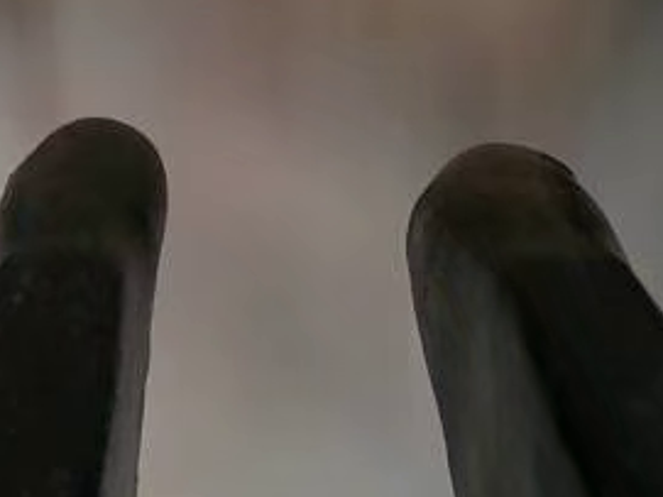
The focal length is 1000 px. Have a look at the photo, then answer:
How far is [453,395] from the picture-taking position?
9.7 centimetres

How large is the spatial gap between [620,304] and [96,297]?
0.124 feet

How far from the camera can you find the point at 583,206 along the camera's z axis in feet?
0.30

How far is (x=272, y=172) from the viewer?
0.80 m

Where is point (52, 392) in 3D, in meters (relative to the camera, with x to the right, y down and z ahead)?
(-0.018, 0.009, 0.063)

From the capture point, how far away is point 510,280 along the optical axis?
0.258ft

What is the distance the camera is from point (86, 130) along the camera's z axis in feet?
0.33

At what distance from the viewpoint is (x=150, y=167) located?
0.10m

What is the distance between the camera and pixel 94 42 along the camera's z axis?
81.1 cm

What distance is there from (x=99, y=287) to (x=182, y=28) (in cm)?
77.9

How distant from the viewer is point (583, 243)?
0.08 metres

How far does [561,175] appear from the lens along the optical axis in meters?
0.10

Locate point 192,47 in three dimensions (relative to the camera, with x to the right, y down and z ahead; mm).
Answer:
(-116, -167, 818)

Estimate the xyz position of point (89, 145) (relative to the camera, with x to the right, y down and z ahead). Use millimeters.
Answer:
(-24, -10, 98)
